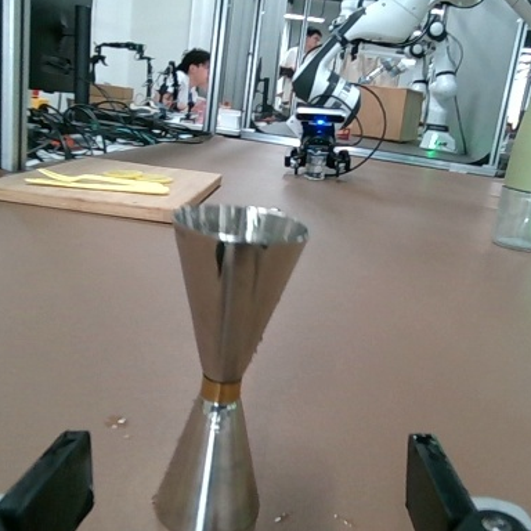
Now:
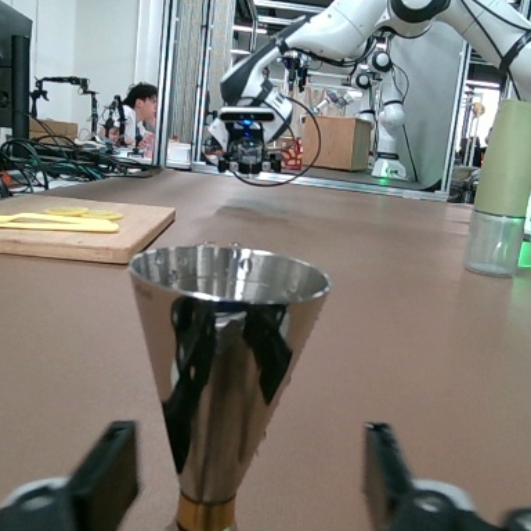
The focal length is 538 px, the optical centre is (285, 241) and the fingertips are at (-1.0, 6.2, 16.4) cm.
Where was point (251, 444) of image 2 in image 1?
[253, 344]
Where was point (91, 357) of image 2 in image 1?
[143, 297]
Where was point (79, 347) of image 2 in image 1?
[133, 289]
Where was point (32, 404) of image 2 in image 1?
[96, 330]
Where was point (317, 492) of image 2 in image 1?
[324, 410]
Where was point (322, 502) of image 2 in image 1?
[327, 416]
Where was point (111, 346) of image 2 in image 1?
[159, 290]
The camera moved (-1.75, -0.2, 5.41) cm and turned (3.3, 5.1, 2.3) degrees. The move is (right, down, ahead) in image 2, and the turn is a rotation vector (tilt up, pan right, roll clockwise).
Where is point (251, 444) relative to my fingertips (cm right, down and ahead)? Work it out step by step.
Match in image 1: (253, 344)
Lens distortion: small
Corrected for the turn = (253, 344) rotated by (-3.3, -5.1, -2.3) degrees = (209, 380)
Parallax in y = 380 − 444 = -64 px
Pixels from centre = 380 − 241 = 139 px
Depth = (focal length × move down − pixels from centre × move ahead) ÷ parallax = (538 × (-0.2) − 139 × 5.41) ÷ (-64) = (-107.6 − 751.99) ÷ (-64) = -859.59 ÷ (-64) = 13.4 cm
Right of the camera = (x − centre x) × depth ÷ focal length = (251 − 285) × 13.4 ÷ 538 = -0.8 cm
Down from the camera = (y − centre y) × depth ÷ focal length = (444 − 241) × 13.4 ÷ 538 = 5.1 cm
Offset = (right, down, depth) − fingertips = (-0.8, 5.1, 13.4) − (-1.0, 6.2, 16.4) = (0.2, -1.1, -3.0) cm
Is that point where the fingertips would close? maybe
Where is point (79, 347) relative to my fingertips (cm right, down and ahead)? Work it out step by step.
Match in image 1: (133, 289)
Lens distortion: small
Corrected for the turn = (133, 289) rotated by (-3.3, -5.1, -2.3) degrees = (81, 330)
Parallax in y = 330 − 347 = -17 px
Pixels from centre = 330 − 241 = 89 px
Depth = (focal length × move down − pixels from centre × move ahead) ÷ parallax = (538 × (-0.2) − 89 × 5.41) ÷ (-17) = (-107.6 − 481.49) ÷ (-17) = -589.09 ÷ (-17) = 34.7 cm
Right of the camera = (x − centre x) × depth ÷ focal length = (79 − 285) × 34.7 ÷ 538 = -13.3 cm
Down from the camera = (y − centre y) × depth ÷ focal length = (347 − 241) × 34.7 ÷ 538 = 6.8 cm
Offset = (right, down, depth) − fingertips = (-13.3, 6.8, 34.7) − (-1.0, 6.2, 16.4) = (-12.3, 0.6, 18.3) cm
Is that point where the fingertips would close? no
